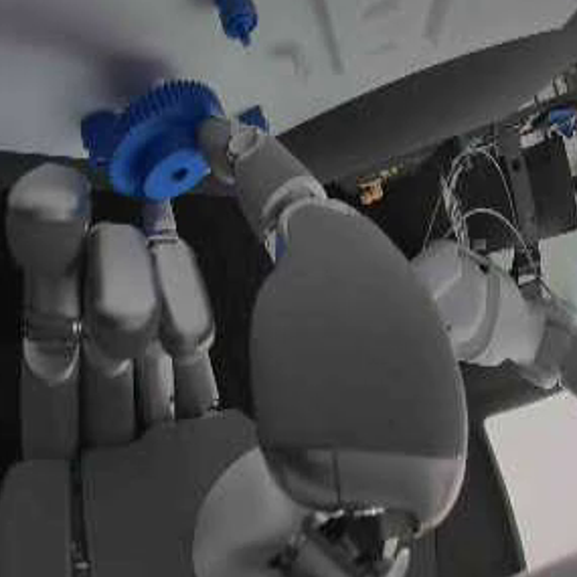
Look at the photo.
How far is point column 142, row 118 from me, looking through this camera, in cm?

It's about 9 cm away.

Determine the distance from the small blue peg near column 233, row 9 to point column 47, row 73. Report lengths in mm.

They're about 80 mm apart.

